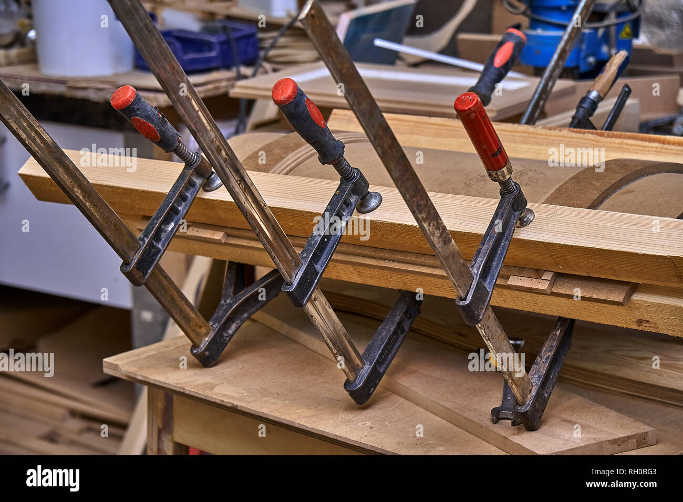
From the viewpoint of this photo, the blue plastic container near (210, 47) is 9 ft away.
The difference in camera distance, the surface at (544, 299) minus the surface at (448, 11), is -6 ft.
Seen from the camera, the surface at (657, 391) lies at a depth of 5 ft.
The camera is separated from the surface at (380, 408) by 5 ft.
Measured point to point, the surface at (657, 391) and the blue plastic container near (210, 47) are 5 ft apart.
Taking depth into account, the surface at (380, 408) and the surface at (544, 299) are 1 ft apart.
